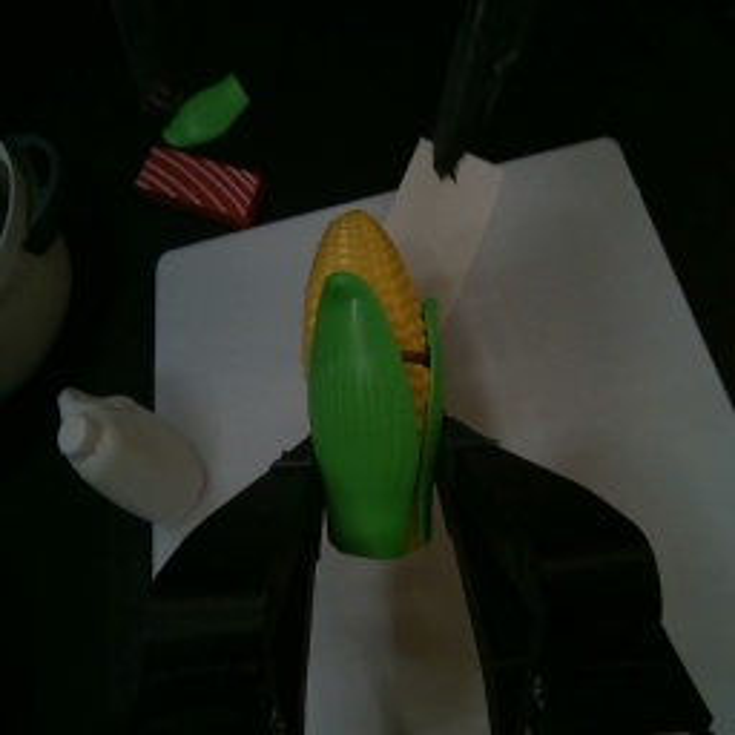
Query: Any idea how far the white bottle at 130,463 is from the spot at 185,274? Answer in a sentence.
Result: It comes to 10.7 cm.
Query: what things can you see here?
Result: there's a toy corn cob with green husk, a white board, a white bottle, a red striped block, a small green piece, a pale flat tag-like piece and part of a pot.
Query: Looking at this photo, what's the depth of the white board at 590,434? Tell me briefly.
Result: Estimated at 20.6 cm.
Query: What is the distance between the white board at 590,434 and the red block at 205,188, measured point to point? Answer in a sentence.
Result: I get 22.7 cm.
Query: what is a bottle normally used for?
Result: it's normally used for holding and pouring liquids.
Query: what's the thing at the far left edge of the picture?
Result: it looks like a pale rounded pot with a dark green handle, partly cut off.
